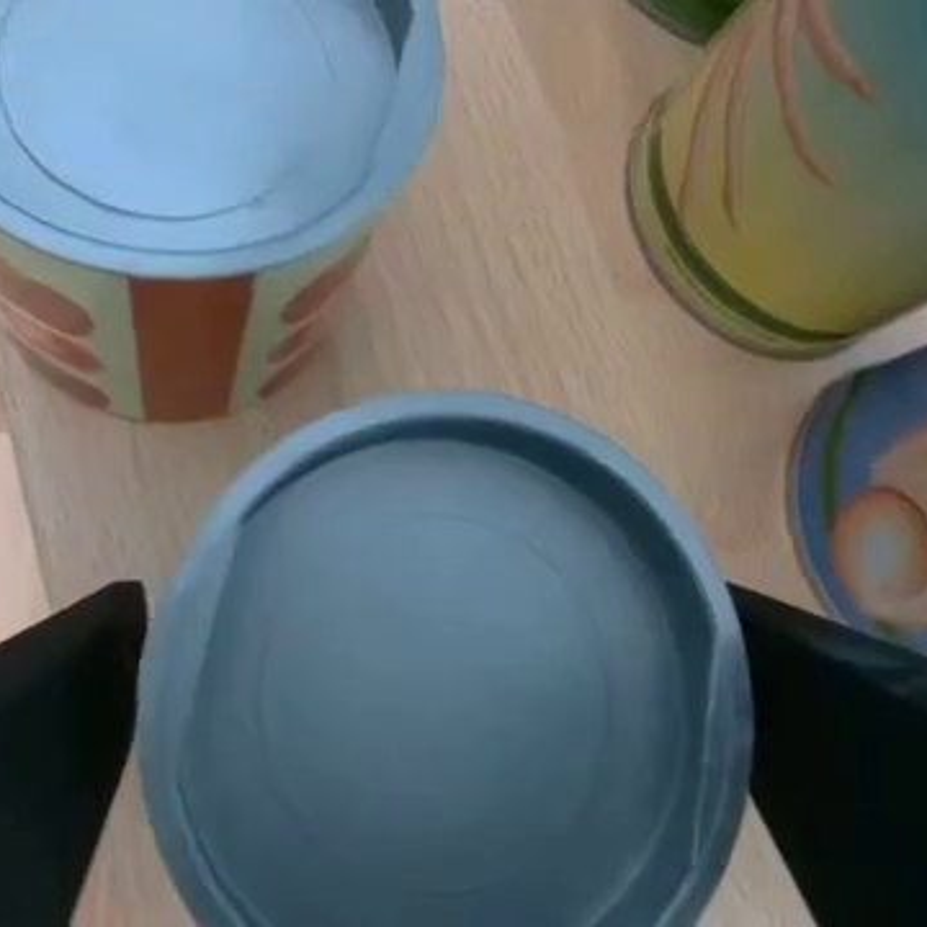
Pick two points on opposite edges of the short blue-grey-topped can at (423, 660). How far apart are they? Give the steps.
True size ~ 6.4 cm
Endpoints: (145, 660), (742, 660)
Size in the image = 742 - 145 = 597 px
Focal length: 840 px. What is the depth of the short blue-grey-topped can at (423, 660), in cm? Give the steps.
Distance = focal length * true size / size in the image = 840 * 6.4 / 597 = 9.0 cm
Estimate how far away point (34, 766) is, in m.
0.075
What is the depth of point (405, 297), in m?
0.155
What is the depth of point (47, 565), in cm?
13.3
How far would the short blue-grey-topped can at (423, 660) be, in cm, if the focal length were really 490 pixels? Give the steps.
Distance = focal length * true size / size in the image = 490 * 6.4 / 597 = 5.3 cm
